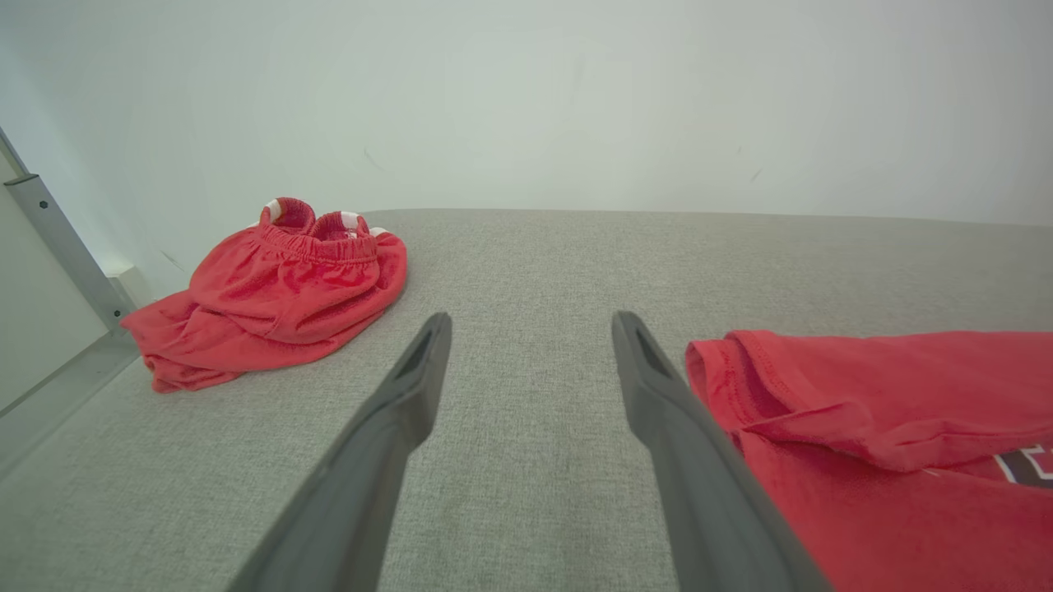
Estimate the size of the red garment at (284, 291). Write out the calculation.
Physical span ≈ 17.1 cm
Edge pixels: (157, 390), (367, 227)
Apparent span = √((367 - 157)² + (390 - 227)²) = 266 px
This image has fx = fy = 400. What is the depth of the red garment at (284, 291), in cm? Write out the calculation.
Distance = focal length × physical span / apparent span = 400 × 17.1 / 266 = 25.7 cm
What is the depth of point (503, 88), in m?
0.537
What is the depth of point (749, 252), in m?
0.342
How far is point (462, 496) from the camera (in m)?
0.184
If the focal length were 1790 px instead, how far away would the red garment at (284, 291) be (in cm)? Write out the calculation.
Distance = focal length × physical span / apparent span = 1790 × 17.1 / 266 = 115.1 cm
